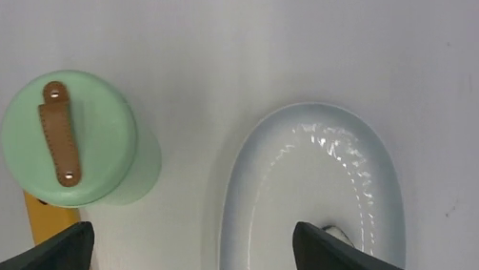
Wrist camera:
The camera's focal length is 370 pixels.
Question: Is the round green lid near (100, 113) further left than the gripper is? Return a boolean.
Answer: true

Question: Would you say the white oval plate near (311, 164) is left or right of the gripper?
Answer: right

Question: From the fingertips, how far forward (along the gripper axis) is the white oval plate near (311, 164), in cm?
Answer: 20.3 centimeters

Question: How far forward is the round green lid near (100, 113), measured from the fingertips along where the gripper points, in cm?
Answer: 14.1 centimeters

